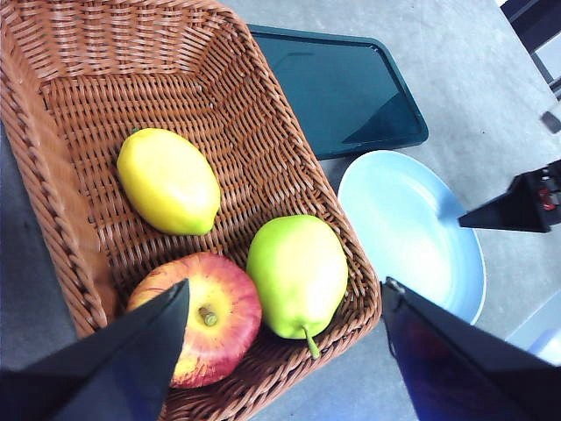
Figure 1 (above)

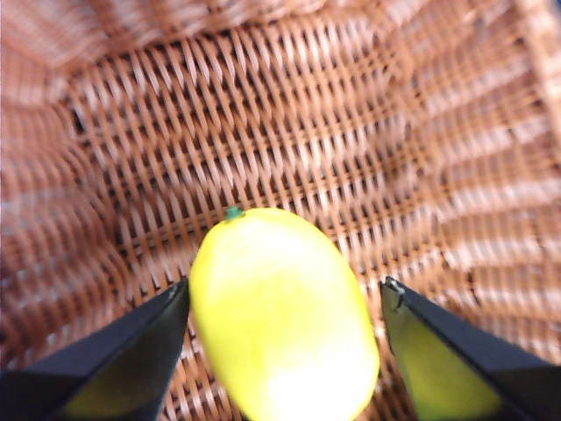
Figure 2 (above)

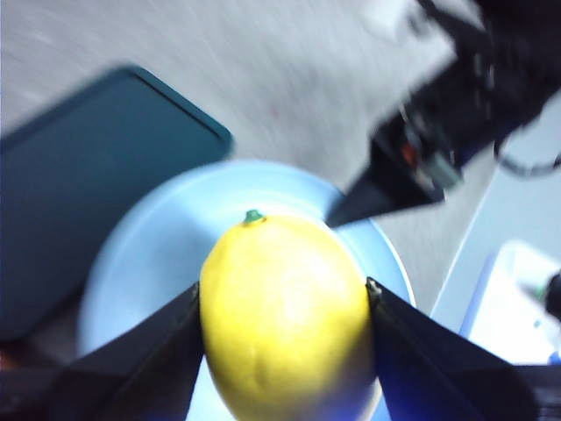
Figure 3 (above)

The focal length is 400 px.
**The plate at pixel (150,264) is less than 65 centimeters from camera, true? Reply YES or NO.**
YES.

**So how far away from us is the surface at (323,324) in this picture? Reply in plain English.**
The depth of the surface at (323,324) is 10.0 centimeters.

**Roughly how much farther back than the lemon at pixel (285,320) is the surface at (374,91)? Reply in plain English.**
Behind the lemon at pixel (285,320), at a greater camera distance, sits the surface at (374,91), by 42.2 centimeters.

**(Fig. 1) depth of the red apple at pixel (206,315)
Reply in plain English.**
The depth of the red apple at pixel (206,315) is 21.3 centimeters.

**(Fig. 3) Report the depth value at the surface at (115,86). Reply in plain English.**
The camera sees the surface at (115,86) at a depth of 43.3 centimeters.

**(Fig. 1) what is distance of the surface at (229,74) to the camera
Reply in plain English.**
The estimated depth of the surface at (229,74) from the camera is 34.8 centimeters.

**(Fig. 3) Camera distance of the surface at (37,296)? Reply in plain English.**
The depth of the surface at (37,296) is 31.1 centimeters.

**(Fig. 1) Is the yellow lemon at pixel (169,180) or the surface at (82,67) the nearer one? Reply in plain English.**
Of the yellow lemon at pixel (169,180) and the surface at (82,67), the shallower in depth is the yellow lemon at pixel (169,180).

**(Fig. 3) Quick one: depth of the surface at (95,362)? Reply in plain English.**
From the lens, the surface at (95,362) is about 7.9 centimeters away.

